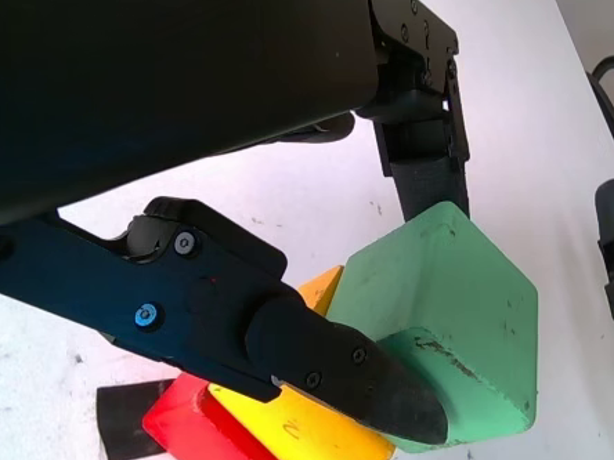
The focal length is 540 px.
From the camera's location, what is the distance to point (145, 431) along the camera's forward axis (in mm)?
233

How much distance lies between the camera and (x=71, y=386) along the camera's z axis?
224 millimetres

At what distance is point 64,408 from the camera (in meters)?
0.219

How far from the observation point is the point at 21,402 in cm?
21.1

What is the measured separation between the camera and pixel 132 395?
9.30 inches
